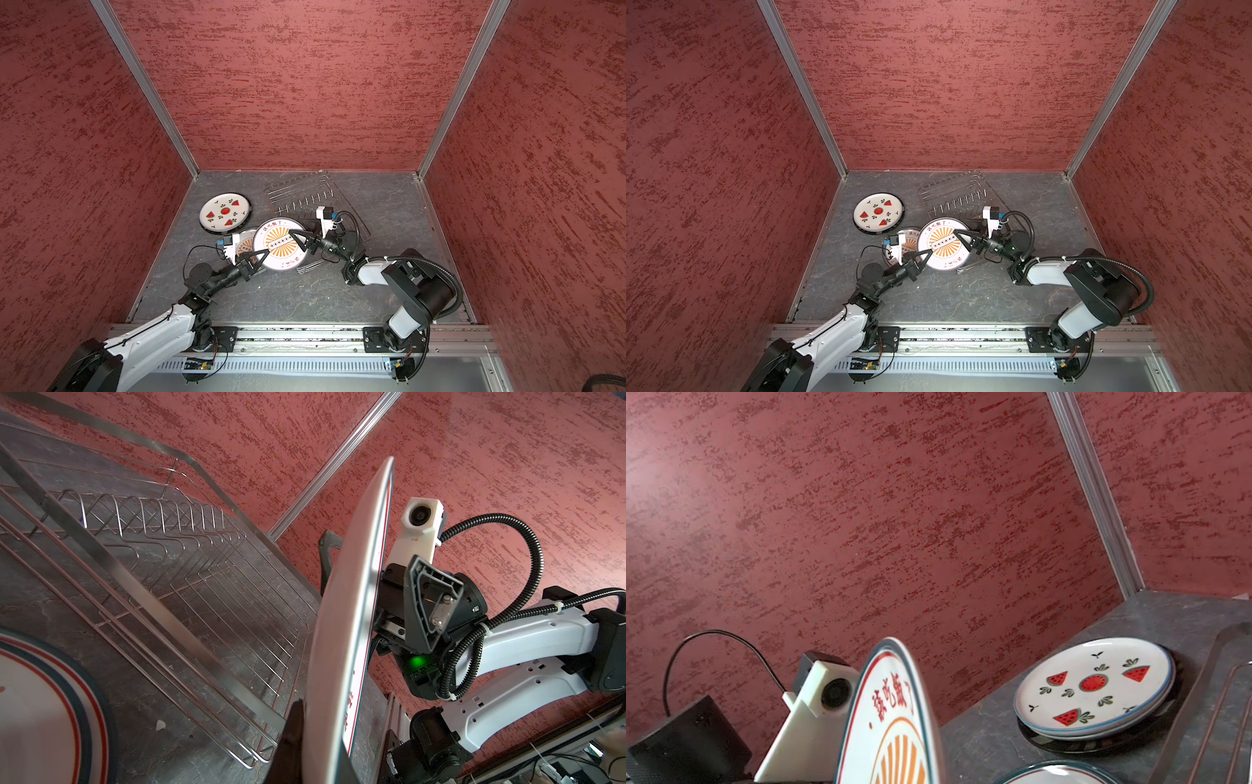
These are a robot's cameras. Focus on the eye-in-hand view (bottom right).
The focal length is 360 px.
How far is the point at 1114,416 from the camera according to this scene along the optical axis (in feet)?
2.074

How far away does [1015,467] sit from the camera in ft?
2.350

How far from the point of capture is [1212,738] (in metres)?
0.344

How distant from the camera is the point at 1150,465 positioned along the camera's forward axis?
1.991ft

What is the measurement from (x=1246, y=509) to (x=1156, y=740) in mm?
345

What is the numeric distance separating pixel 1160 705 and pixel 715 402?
75.1cm

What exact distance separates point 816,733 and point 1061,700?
13.49 inches

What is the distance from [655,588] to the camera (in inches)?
23.77

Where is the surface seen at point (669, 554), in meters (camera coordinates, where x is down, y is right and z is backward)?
(-0.048, -0.422, -0.605)

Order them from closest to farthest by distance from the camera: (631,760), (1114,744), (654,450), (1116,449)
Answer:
(631,760) < (1114,744) < (654,450) < (1116,449)

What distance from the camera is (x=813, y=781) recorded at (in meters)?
0.242

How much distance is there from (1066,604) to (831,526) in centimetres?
49.2

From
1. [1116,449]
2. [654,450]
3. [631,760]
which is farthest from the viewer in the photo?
[1116,449]

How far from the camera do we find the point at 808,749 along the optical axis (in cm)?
24.4

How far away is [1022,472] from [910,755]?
66.8 centimetres

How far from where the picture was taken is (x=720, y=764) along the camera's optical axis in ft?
0.905

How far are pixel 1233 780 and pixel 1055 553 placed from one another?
0.501m

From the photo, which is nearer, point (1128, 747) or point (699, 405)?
point (1128, 747)

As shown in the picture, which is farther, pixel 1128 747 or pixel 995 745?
pixel 995 745

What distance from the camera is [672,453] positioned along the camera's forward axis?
60.0 cm

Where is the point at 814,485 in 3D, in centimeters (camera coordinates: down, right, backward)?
(-16.2, -21.1, -64.3)

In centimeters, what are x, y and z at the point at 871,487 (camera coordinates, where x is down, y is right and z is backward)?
(-16.6, -11.7, -66.3)

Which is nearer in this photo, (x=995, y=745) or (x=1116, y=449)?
(x=995, y=745)
